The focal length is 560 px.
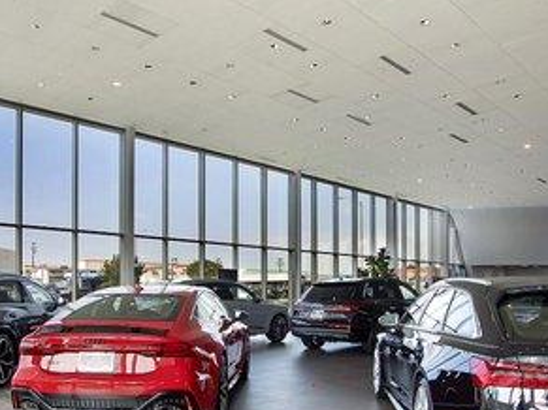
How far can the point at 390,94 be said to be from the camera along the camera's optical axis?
1191cm

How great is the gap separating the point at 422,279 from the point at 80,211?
20126mm

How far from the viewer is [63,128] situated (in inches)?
497

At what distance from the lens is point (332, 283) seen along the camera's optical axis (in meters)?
10.0

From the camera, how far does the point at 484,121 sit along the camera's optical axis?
45.8ft

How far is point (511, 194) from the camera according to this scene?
25505 millimetres

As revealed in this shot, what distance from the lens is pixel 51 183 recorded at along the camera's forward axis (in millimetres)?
12227

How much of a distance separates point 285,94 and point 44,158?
17.9 feet

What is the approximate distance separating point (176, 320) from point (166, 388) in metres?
0.60

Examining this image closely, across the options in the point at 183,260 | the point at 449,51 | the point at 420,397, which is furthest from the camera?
the point at 183,260

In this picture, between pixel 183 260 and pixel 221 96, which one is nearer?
pixel 221 96

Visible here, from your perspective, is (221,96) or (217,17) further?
(221,96)

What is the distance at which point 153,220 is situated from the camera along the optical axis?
14286 millimetres

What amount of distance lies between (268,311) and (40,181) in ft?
18.9

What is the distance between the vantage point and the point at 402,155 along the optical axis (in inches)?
682

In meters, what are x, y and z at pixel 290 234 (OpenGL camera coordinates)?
(0.52, -1.06, -19.39)

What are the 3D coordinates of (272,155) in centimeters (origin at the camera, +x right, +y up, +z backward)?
(-12, 142, -1691)

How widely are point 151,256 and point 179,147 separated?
3.24 metres

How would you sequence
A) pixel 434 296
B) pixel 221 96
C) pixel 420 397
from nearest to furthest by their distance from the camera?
pixel 420 397 < pixel 434 296 < pixel 221 96

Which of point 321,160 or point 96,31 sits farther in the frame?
point 321,160

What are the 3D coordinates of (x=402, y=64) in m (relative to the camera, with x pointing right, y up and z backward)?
(2.17, 2.39, -10.37)

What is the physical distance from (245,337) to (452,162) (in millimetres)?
13942

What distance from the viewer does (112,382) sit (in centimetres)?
384
